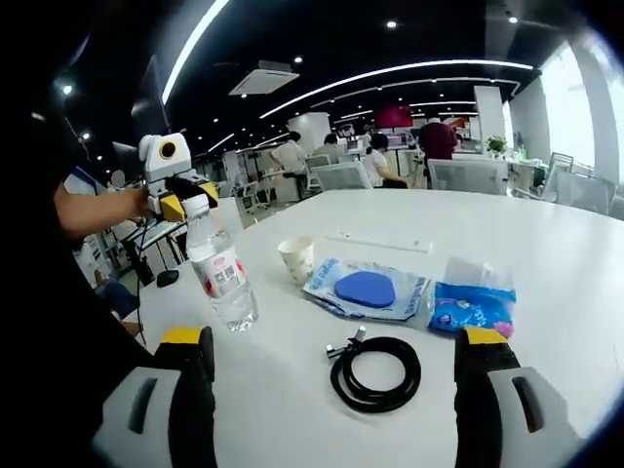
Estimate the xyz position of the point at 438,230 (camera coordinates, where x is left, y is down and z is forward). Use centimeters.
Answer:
(-31.5, -2.3, 54.0)

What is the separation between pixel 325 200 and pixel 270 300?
30.35 inches

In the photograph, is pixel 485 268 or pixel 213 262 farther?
pixel 485 268

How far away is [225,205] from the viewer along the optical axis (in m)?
2.089

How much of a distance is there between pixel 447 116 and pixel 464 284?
603.2 cm

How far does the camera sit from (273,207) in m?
4.526

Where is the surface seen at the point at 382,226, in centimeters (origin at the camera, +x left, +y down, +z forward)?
(-16.8, -3.7, 63.7)

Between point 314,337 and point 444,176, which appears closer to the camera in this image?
point 314,337

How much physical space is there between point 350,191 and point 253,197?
13.623ft

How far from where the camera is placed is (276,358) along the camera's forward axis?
0.866 feet

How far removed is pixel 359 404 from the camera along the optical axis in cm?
17.6

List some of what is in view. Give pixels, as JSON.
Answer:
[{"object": "water bottle", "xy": [220, 277]}, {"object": "table", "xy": [546, 253]}]

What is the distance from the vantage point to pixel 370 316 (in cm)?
30.5

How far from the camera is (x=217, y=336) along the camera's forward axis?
0.311 meters

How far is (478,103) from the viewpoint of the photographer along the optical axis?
10.690 feet

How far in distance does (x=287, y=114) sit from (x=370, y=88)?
2479mm

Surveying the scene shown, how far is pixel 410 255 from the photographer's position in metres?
0.454
